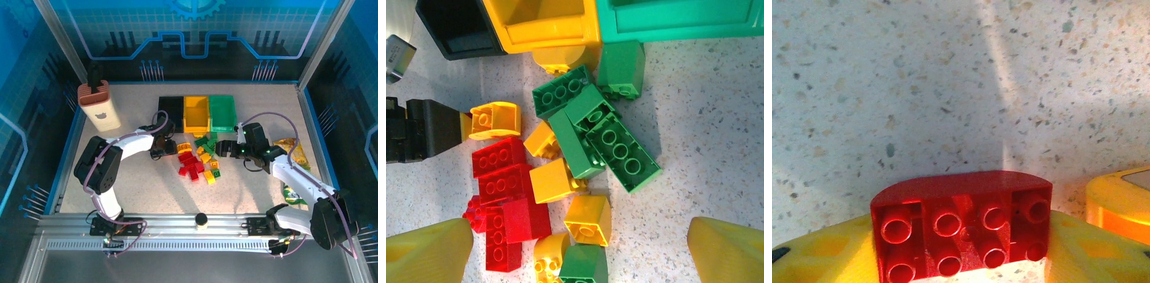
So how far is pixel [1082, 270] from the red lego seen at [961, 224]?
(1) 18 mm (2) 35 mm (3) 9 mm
2
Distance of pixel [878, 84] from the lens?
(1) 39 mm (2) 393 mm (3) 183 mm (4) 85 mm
4
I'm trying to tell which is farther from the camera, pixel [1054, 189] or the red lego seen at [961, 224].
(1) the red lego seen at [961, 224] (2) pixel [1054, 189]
2
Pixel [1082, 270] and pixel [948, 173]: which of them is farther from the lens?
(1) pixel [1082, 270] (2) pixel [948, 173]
2
